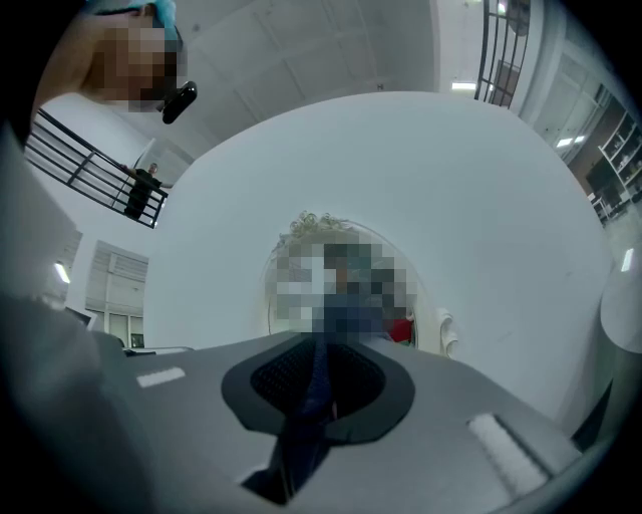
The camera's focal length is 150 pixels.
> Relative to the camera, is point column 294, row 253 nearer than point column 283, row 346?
no
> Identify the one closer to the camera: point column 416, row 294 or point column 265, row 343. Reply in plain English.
Looking at point column 416, row 294 and point column 265, row 343, what sits nearer the lens is point column 265, row 343.
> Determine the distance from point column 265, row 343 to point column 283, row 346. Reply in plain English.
In the real scene, point column 265, row 343 and point column 283, row 346 are separated by 1.2 centimetres, point to point.
